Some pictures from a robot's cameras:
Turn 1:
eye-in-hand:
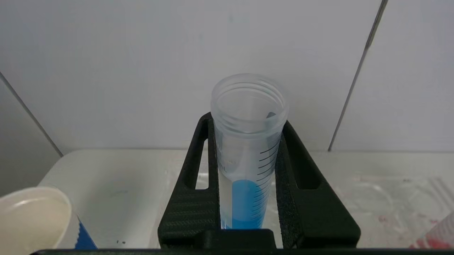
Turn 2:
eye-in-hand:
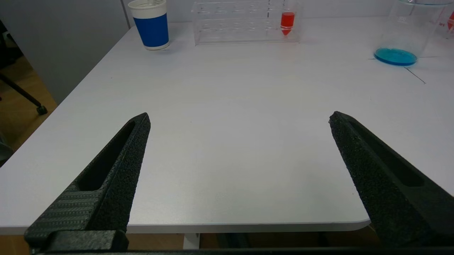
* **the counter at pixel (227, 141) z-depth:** 29.0 cm
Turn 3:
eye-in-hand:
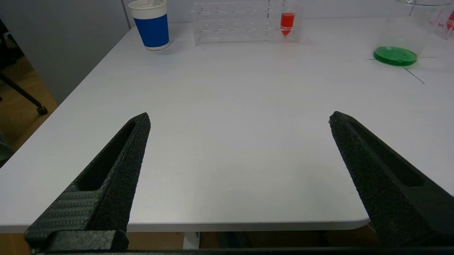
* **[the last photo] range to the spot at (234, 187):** 24.0 cm
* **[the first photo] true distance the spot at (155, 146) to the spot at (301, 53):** 23.3 cm
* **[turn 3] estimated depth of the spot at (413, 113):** 31.4 cm
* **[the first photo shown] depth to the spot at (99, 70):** 25.5 cm
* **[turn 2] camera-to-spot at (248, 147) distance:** 28.0 cm
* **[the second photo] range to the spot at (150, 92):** 38.2 cm
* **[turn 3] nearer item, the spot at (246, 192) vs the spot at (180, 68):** the spot at (246, 192)
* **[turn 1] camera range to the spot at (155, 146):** 33.7 cm
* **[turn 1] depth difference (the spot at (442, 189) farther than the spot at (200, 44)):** 4.9 cm
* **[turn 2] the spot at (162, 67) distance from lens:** 44.8 cm
